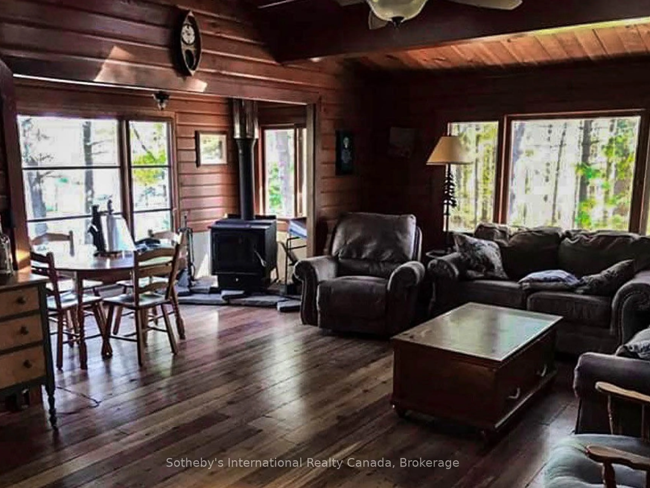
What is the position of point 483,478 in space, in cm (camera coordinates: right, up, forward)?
(78, -115, 274)

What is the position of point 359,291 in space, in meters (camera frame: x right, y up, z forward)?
(0.30, -0.41, 4.76)

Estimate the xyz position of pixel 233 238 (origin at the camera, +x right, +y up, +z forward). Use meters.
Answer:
(-1.02, 0.06, 6.21)

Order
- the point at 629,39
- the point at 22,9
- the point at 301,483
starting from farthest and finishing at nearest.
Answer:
1. the point at 629,39
2. the point at 22,9
3. the point at 301,483

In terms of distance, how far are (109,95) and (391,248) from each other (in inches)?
138

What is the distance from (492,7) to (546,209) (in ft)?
9.92

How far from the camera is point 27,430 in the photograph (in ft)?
10.4

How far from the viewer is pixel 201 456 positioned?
291 cm

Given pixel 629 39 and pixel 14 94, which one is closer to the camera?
pixel 14 94

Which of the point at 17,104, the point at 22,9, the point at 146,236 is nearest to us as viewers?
the point at 22,9

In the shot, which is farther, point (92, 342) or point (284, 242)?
point (284, 242)

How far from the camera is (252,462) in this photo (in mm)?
2861

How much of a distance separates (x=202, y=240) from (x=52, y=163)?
81.7 inches

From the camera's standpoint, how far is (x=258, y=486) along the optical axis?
105 inches

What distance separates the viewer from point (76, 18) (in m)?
3.68

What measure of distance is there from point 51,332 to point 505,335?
354 cm

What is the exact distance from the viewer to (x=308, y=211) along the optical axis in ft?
19.4

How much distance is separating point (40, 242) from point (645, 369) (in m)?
4.43

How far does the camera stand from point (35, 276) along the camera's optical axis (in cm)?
324

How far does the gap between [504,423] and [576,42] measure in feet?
10.8

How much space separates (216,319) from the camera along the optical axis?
545 centimetres

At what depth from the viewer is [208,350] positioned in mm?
4515

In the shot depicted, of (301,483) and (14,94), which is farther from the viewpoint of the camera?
(14,94)
